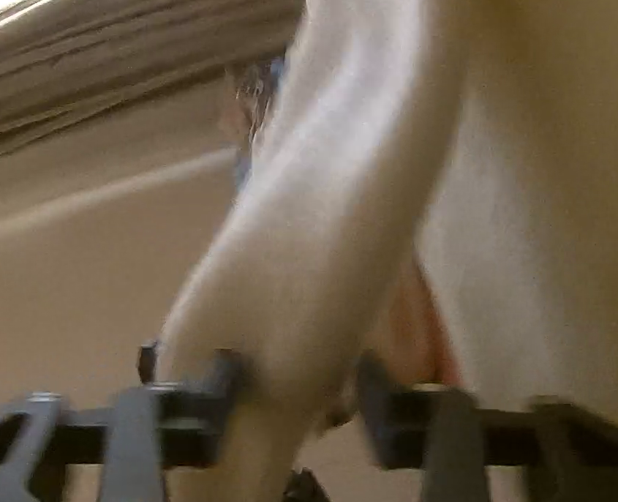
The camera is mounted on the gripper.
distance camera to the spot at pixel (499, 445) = 8.8 cm
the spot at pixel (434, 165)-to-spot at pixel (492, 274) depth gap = 10.7 cm
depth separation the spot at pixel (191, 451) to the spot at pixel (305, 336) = 3.3 cm
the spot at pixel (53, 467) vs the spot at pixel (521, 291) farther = the spot at pixel (521, 291)
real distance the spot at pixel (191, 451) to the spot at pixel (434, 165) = 8.1 cm
